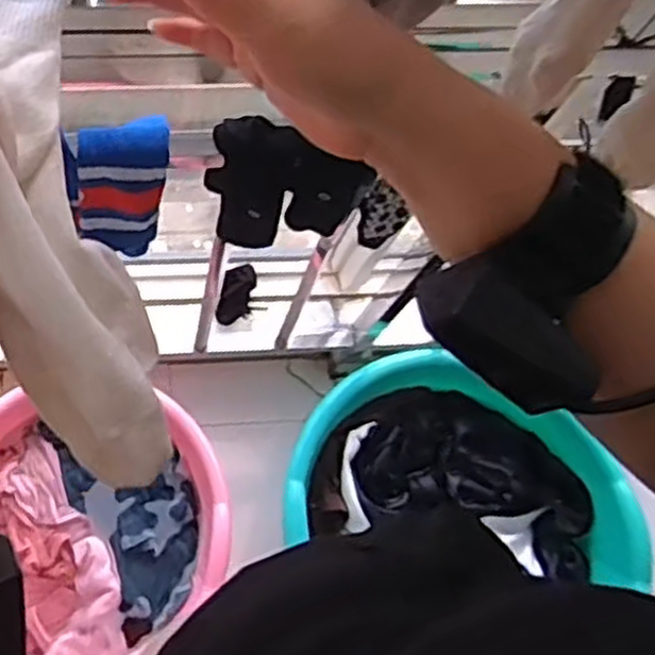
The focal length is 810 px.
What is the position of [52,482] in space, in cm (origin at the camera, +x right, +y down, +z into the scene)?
(-43.9, 24.4, 129.4)

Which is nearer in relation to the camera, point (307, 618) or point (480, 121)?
point (480, 121)

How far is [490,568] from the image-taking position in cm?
42.7

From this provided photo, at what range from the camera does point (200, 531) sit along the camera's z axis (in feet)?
4.350

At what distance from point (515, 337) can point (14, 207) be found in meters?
0.190

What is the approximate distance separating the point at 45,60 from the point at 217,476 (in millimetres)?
1083

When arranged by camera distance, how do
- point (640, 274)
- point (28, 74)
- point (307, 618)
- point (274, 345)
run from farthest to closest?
point (274, 345)
point (307, 618)
point (640, 274)
point (28, 74)

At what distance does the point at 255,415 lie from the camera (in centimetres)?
151.8

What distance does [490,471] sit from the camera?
1.429m

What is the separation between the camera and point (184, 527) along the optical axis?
132.3cm

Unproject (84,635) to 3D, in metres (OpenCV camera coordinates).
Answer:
(-0.367, 0.449, 1.259)

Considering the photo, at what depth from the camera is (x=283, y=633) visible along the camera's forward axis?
0.455 meters

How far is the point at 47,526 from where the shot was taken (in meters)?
1.269

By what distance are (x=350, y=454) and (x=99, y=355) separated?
1144 mm

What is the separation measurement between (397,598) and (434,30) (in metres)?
0.351

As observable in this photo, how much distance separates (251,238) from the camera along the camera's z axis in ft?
2.597

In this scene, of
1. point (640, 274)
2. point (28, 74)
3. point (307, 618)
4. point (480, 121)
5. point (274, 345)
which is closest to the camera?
point (28, 74)

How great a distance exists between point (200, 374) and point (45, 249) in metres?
1.260

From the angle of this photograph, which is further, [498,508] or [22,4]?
[498,508]

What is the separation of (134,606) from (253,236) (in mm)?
736

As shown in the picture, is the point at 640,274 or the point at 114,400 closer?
the point at 114,400

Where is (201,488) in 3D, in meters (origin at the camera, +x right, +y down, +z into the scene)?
(-0.204, 0.247, 1.319)

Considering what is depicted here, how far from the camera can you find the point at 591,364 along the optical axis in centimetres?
34.0
